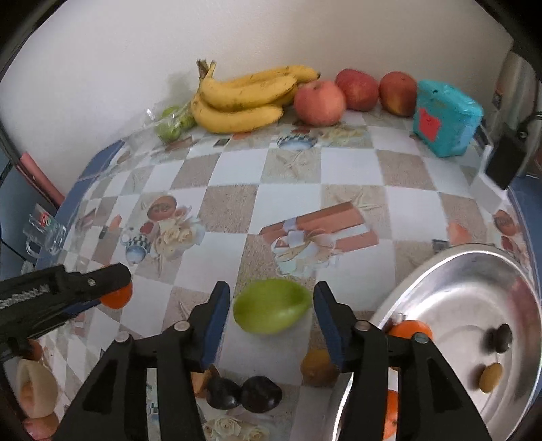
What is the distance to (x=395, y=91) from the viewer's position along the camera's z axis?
21.8 centimetres

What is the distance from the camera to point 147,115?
1.248 feet

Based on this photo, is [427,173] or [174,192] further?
[174,192]

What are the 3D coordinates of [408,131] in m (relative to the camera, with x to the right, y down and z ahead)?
(0.201, -0.149, 0.227)

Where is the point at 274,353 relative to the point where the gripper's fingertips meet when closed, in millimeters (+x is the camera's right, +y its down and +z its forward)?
(2, 53, 9)

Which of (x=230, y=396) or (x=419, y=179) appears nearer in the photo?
(x=230, y=396)

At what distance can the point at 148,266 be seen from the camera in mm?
206

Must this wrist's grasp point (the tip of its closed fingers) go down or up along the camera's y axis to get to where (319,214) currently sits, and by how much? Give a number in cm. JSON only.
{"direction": "up", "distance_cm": 5.4}

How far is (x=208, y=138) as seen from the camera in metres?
0.310

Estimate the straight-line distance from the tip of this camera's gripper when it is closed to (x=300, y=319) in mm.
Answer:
41

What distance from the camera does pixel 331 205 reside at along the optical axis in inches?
7.49

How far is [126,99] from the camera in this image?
375 millimetres

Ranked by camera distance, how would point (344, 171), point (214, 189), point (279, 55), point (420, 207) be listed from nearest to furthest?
point (420, 207) < point (344, 171) < point (214, 189) < point (279, 55)

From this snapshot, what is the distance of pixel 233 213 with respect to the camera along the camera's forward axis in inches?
8.34

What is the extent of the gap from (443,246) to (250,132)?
0.287 m

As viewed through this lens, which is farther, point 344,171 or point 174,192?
point 174,192

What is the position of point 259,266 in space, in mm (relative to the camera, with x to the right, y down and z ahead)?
(-9, 28, 177)

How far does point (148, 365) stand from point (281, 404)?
4.24 inches

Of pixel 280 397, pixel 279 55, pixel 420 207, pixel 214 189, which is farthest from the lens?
pixel 279 55

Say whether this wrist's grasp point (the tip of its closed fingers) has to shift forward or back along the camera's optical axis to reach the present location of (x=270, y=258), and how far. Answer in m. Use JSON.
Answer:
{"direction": "forward", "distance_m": 0.049}

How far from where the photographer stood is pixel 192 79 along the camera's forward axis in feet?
1.114

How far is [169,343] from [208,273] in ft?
0.406

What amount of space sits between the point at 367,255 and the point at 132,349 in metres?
0.170

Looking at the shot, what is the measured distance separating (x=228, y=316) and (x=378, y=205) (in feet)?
0.552

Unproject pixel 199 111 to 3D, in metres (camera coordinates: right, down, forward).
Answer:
(-0.119, -0.204, 0.291)

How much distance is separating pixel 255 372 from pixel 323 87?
1.051ft

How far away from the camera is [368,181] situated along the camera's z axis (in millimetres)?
194
